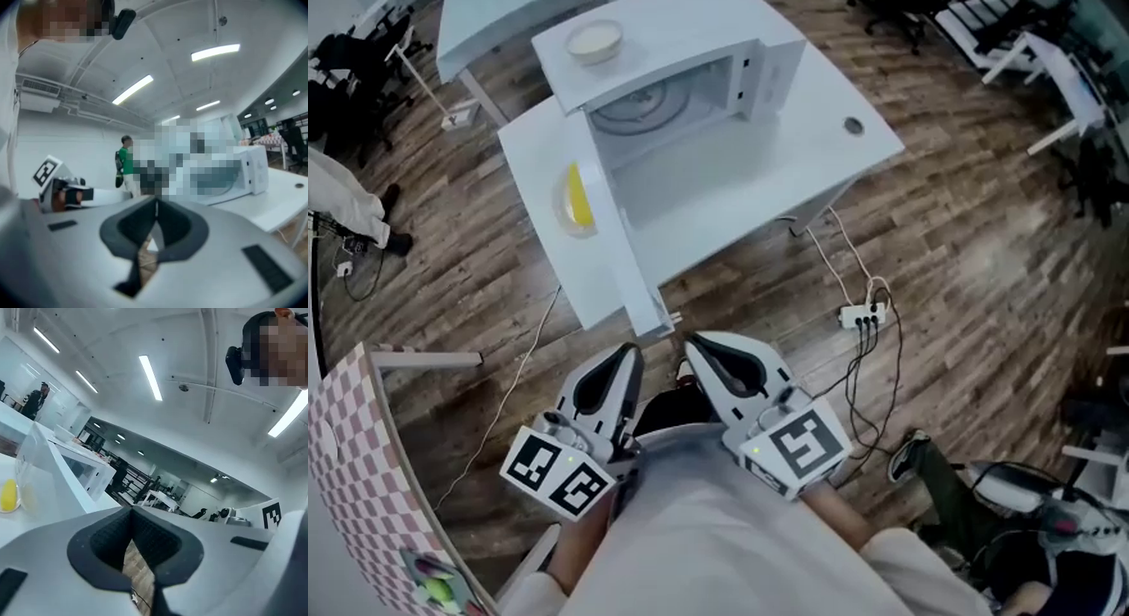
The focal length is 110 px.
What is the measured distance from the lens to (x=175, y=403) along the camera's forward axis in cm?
351.1

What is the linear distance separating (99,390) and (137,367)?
3.038m

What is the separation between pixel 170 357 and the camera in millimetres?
2088

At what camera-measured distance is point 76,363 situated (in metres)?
3.051

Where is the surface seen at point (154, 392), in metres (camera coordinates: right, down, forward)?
(0.060, -1.643, 2.397)

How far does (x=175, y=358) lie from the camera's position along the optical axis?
6.751 feet

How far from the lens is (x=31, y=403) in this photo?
1.705 meters

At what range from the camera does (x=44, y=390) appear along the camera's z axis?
1694 millimetres

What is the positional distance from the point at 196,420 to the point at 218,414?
2.394ft

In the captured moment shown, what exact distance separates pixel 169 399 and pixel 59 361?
15.578 feet

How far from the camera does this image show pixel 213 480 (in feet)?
16.787

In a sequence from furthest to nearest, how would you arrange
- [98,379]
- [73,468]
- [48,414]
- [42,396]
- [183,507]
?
[183,507] → [98,379] → [48,414] → [42,396] → [73,468]

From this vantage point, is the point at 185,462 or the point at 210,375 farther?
the point at 185,462

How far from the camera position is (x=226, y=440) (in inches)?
124.83

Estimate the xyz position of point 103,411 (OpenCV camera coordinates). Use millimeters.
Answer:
(-2394, -2502, 4760)

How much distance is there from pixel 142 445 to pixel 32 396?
4.720 meters

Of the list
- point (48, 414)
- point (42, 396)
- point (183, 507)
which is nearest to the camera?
point (42, 396)

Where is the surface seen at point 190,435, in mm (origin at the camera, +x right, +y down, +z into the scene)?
(1157, -817, 3511)

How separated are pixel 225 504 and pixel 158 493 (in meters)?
3.783

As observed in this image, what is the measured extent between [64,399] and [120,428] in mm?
3014

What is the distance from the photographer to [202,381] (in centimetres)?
233.6

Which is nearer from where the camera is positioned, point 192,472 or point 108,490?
point 108,490
